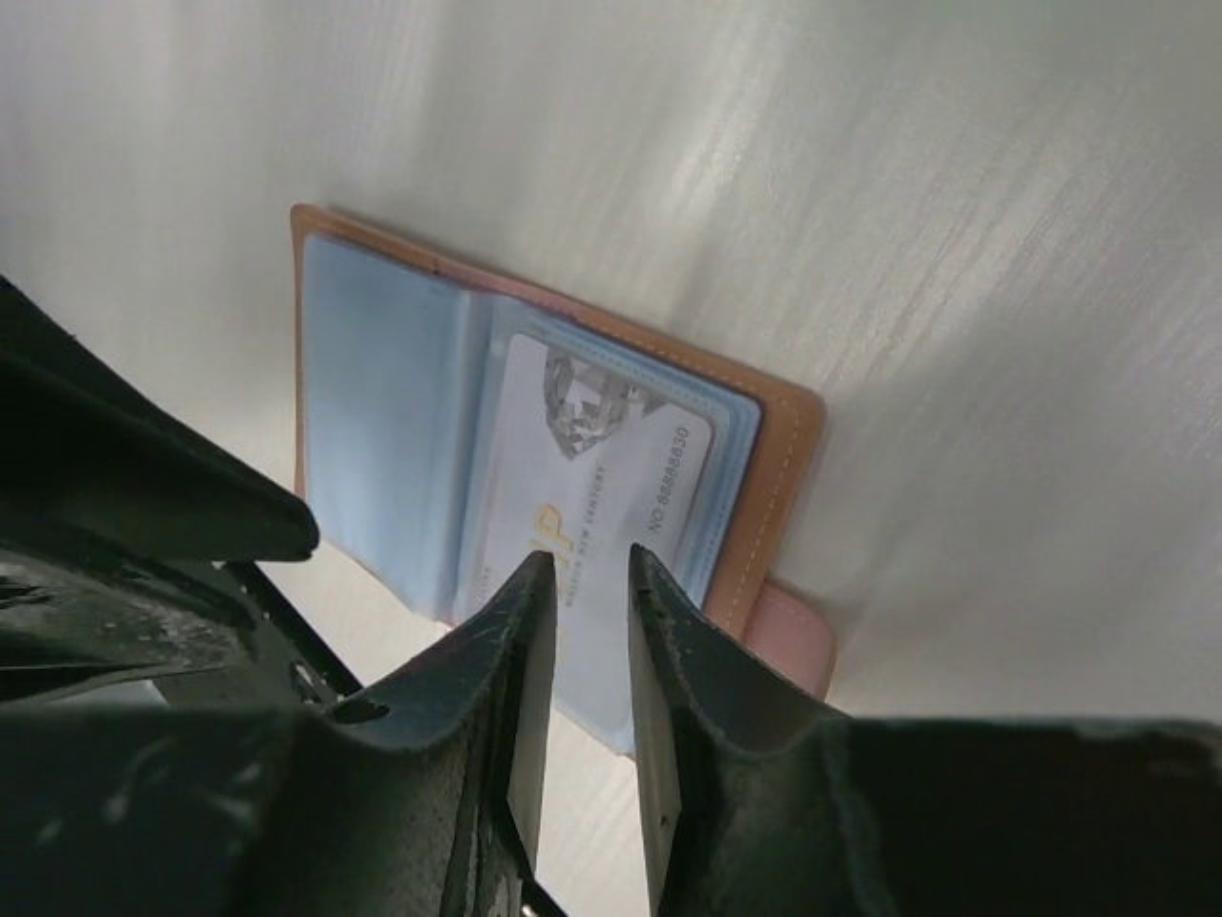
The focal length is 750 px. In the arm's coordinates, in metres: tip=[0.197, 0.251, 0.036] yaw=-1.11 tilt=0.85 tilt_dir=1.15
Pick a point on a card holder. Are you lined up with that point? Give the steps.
Card holder: pixel (440, 362)
Going straight down, the gripper lands at: (641, 541)
Gap right in the image ≈ -0.059 m
Gap up in the image ≈ 0.034 m
Image right, in the arm's axes = (cos(yaw), sin(yaw)) = (cos(-1.11), sin(-1.11)) = (0.445, -0.896)
Image up, in the arm's axes = (-sin(yaw), cos(yaw)) = (0.896, 0.445)
Move = gap right · image right + gap up · image up = -0.059 · (0.445, -0.896) + 0.034 · (0.896, 0.445) = (0.004, 0.068) m
Target = tip + move = (0.197, 0.251) + (0.004, 0.068) = (0.201, 0.319) m
Distance to move = √(0.004² + 0.068²) = 0.068 m
Lined up (within 0.02 m)? 0.068 ≥ 0.02, so no
